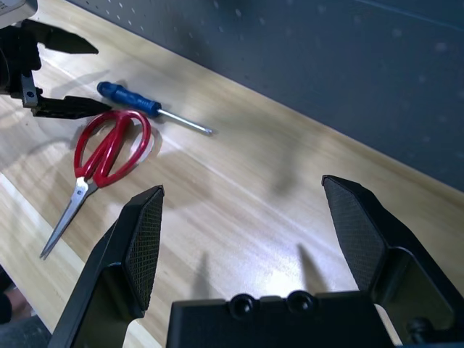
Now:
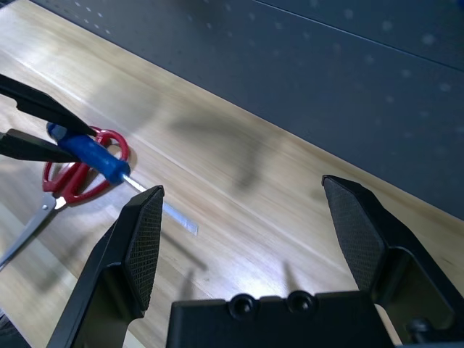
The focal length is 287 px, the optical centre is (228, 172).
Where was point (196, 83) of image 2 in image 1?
[224, 74]
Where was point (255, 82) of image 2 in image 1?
[291, 73]
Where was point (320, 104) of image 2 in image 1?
[368, 98]
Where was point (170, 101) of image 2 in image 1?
[197, 96]
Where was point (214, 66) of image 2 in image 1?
[244, 56]
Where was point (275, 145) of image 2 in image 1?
[313, 143]
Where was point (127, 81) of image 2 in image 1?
[151, 75]
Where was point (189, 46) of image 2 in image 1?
[216, 35]
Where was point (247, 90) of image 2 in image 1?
[282, 83]
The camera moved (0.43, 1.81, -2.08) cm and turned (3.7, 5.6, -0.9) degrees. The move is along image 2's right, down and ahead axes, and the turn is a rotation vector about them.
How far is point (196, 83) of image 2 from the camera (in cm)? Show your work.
Same point in image 1: (224, 74)
Lens distortion: small
With the camera's turn undone = (224, 74) rotated by (-3.7, -5.6, 0.9) degrees = (198, 94)
Parallax in y = 94 - 83 = 11 px
Pixels from centre = 94 - 172 = -78 px
Depth = (focal length × move down - pixels from centre × move ahead) / parallax = (287 × 1.81 - (-78) × (-2.08)) / 11 = (519.47 - 162.24) / 11 = 357.23 / 11 = 32.5 cm
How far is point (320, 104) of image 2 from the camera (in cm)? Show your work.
Same point in image 1: (368, 98)
Lens distortion: small
With the camera's turn undone = (368, 98) rotated by (-3.7, -5.6, 0.9) degrees = (334, 122)
Parallax in y = 122 - 104 = 18 px
Pixels from centre = 122 - 172 = -50 px
Depth = (focal length × move down - pixels from centre × move ahead) / parallax = (287 × 1.81 - (-50) × (-2.08)) / 18 = (519.47 - 104) / 18 = 415.47 / 18 = 23.1 cm
